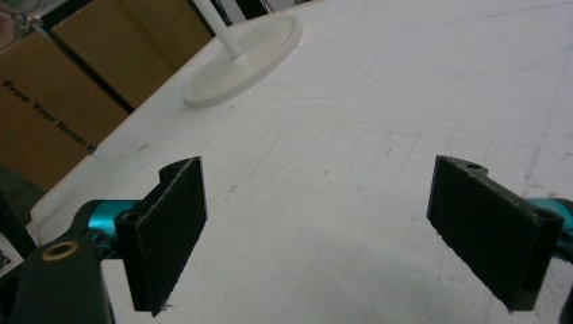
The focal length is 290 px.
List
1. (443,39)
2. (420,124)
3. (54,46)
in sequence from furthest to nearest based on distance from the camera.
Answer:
(54,46) → (443,39) → (420,124)

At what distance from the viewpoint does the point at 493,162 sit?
0.149 meters

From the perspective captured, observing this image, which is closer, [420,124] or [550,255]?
[550,255]

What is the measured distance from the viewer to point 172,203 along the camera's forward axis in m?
0.080

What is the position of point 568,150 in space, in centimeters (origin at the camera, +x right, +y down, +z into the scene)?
(13.1, -0.5, 13.5)

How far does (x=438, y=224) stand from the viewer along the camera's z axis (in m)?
0.096

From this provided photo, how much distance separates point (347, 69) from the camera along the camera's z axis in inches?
11.06

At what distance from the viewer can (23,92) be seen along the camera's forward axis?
1.480 meters

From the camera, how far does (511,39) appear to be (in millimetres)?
200

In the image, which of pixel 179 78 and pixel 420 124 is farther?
pixel 179 78

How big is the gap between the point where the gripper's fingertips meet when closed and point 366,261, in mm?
65

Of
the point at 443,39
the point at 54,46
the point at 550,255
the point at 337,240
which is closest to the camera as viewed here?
the point at 550,255

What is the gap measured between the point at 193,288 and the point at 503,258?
0.179 metres

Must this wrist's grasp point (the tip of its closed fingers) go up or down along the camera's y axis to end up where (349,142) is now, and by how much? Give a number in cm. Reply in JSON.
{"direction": "up", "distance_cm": 2.0}

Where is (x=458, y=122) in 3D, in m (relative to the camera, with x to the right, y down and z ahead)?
(0.104, -0.024, 0.177)

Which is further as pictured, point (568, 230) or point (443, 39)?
point (443, 39)

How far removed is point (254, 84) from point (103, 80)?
1.680 meters

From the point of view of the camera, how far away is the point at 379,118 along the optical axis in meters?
0.214

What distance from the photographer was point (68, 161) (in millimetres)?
1688

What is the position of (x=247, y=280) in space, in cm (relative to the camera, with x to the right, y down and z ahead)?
(-2.3, 7.2, 17.7)

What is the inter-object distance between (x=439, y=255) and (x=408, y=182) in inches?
1.79

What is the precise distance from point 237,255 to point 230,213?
40mm

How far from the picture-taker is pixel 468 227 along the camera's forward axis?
0.081 m

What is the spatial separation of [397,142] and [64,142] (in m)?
1.979

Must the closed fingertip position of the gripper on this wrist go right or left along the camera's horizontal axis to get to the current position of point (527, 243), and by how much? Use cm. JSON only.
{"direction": "right", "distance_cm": 4.2}

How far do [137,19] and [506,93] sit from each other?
6.423 ft

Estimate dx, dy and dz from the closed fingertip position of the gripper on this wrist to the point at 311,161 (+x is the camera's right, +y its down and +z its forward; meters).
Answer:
(0.010, -0.007, 0.107)
